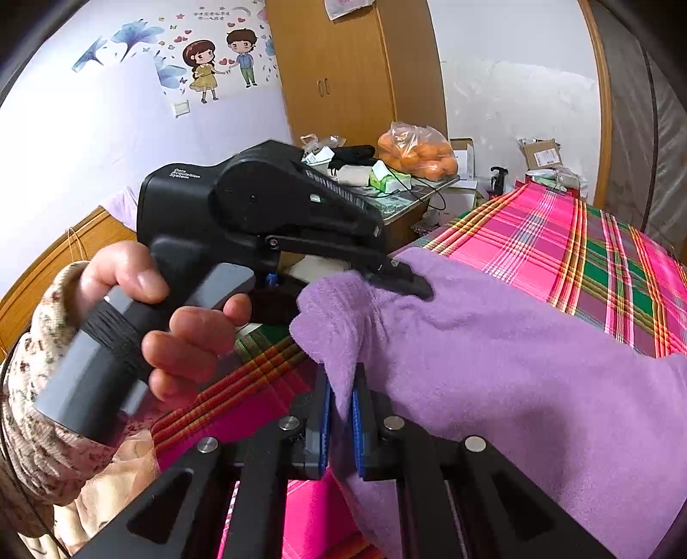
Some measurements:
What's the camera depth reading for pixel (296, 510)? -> 10.2 cm
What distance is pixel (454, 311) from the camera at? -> 15.4 cm
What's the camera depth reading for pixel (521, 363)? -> 13.0 cm
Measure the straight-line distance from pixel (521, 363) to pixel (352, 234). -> 12.6 cm
